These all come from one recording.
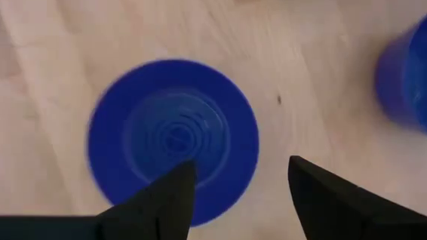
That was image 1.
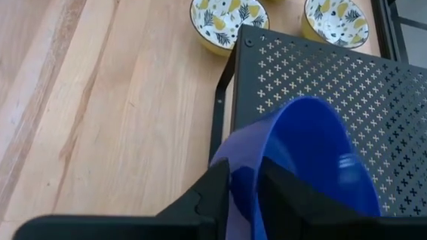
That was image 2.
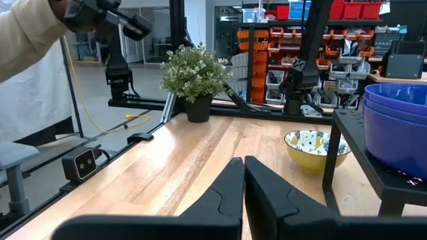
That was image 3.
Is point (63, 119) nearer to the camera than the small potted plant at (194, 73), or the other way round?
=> the small potted plant at (194, 73)
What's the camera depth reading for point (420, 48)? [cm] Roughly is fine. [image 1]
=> 23 cm
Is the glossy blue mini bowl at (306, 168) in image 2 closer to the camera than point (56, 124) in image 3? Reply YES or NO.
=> YES
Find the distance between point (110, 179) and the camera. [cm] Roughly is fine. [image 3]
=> 44 cm
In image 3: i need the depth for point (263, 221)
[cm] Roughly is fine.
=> 7 cm
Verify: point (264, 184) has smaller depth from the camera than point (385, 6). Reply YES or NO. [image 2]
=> YES
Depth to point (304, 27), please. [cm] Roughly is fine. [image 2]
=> 41 cm
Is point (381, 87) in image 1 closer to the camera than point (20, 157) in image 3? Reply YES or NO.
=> YES
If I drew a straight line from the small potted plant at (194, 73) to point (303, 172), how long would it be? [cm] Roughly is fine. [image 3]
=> 34 cm
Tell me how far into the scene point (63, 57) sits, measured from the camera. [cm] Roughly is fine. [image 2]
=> 35 cm
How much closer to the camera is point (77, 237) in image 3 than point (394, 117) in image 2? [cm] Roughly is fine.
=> 22 cm
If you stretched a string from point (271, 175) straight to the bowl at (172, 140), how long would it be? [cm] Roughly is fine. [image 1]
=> 10 cm
